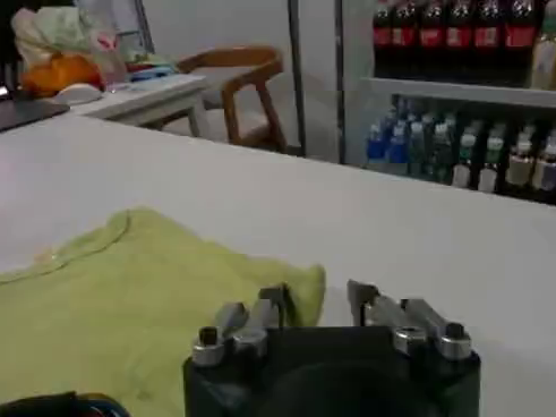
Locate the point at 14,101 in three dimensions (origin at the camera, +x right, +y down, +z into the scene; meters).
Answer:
(-0.675, -0.274, 1.021)

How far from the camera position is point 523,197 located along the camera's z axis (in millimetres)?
1029

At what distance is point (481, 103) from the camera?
45.59 inches

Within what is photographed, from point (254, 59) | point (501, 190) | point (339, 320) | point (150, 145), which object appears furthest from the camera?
point (254, 59)

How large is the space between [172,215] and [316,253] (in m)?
0.17

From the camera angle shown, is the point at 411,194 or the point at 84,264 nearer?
the point at 84,264

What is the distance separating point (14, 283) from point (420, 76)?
1061 millimetres

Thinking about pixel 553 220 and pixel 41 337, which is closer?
pixel 41 337

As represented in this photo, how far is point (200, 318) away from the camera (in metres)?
0.28

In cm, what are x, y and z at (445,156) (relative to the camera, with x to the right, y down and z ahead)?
(51.4, -15.7, 110.9)

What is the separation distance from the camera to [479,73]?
0.98m

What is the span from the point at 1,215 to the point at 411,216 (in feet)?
1.54

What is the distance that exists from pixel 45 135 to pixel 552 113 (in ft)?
4.29

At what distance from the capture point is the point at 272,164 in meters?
0.50

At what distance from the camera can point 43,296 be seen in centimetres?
32.3

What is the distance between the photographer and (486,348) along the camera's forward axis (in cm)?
22.2

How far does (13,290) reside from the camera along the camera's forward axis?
33.4 centimetres

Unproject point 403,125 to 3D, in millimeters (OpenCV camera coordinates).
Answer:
(412, -271, 1198)

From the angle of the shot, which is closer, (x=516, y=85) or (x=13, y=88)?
(x=516, y=85)

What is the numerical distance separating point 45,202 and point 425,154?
100.0 centimetres

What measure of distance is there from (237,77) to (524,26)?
0.91 metres

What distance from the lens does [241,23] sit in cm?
208.5

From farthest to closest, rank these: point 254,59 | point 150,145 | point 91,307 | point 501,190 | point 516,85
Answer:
point 254,59
point 501,190
point 516,85
point 150,145
point 91,307
